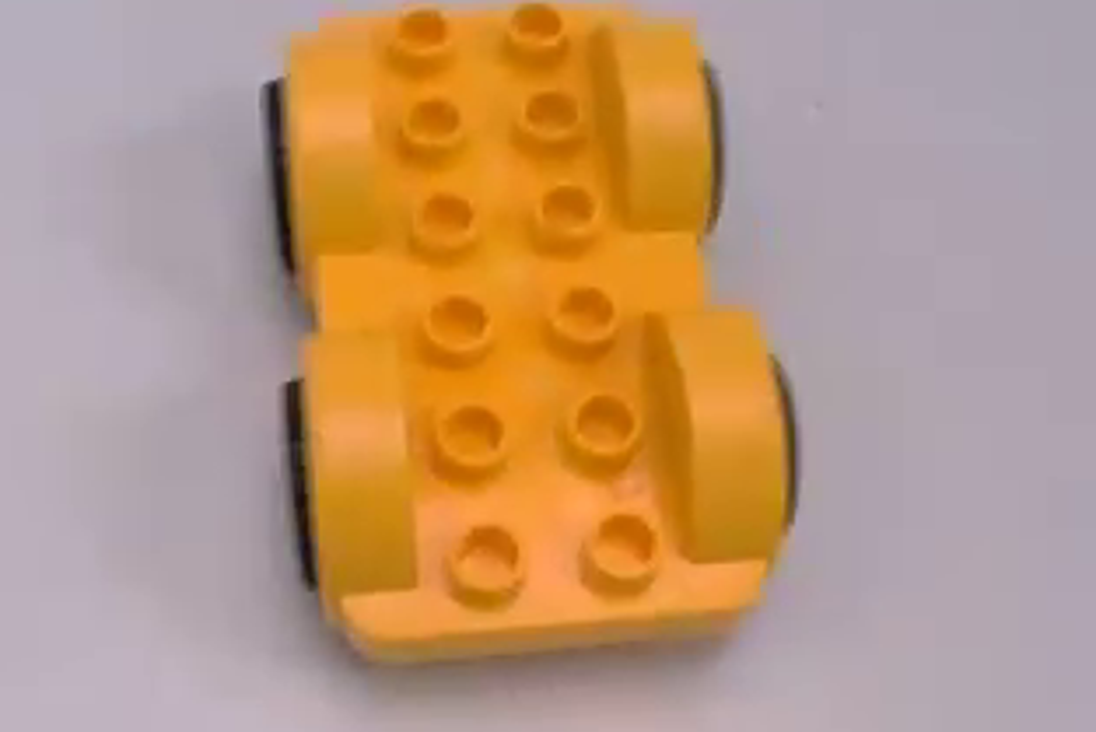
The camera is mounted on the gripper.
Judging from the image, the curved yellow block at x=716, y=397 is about 0.029 m long.
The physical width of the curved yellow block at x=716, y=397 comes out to 0.015 m.
